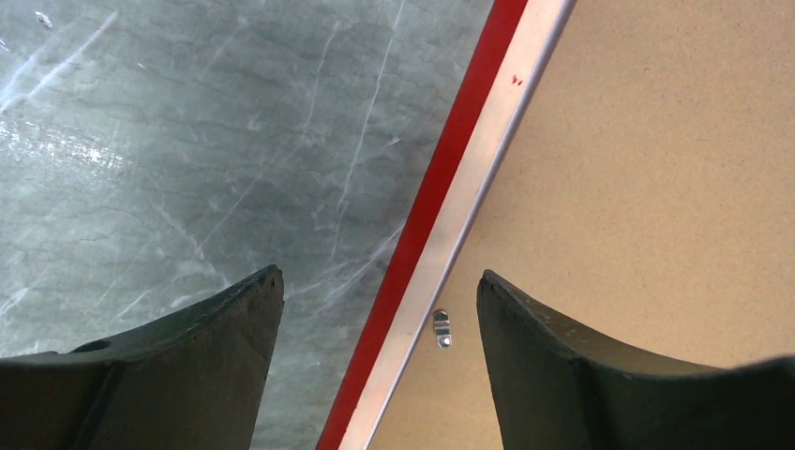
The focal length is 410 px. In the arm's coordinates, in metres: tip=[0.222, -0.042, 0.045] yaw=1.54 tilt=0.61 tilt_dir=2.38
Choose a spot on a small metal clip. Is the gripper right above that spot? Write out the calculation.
Small metal clip: at (440, 314)
Spot straight below the gripper: (347, 232)
Offset right in the image ≈ 0.046 m
Offset up in the image ≈ -0.055 m
Image right, in the arm's axes = (cos(yaw), sin(yaw)) = (cos(1.54), sin(1.54)) = (0.031, 1.000)
Image up, in the arm's axes = (-sin(yaw), cos(yaw)) = (-1.000, 0.031)
Move = offset right × image right + offset up × image up = 0.046 × (0.031, 1.000) + (-0.055) × (-1.000, 0.031) = (0.056, 0.044) m
New position = tip + move = (0.222, -0.042) + (0.056, 0.044) = (0.278, 0.002) m
Distance to move = √(0.056² + 0.044²) = 0.071 m
Lined up (within 0.02 m)? 0.071 ≥ 0.02, so no
